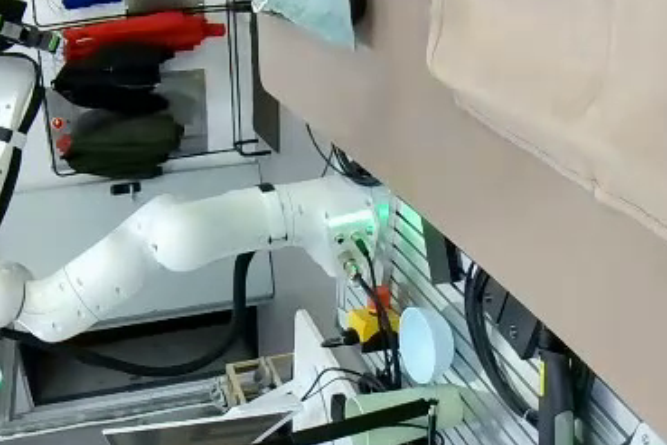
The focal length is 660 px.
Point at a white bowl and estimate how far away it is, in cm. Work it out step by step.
Position in the image: (427, 335)
Opposite edges: (427, 308), (427, 382)
Apparent size = 382 - 308 = 74 px
True size ≈ 10.4 cm
Distance = focal length · true size / apparent size = 660 · 10.4 / 74 = 92.8 cm
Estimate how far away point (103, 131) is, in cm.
440.0
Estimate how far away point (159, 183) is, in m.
4.792
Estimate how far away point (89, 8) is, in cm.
385.0
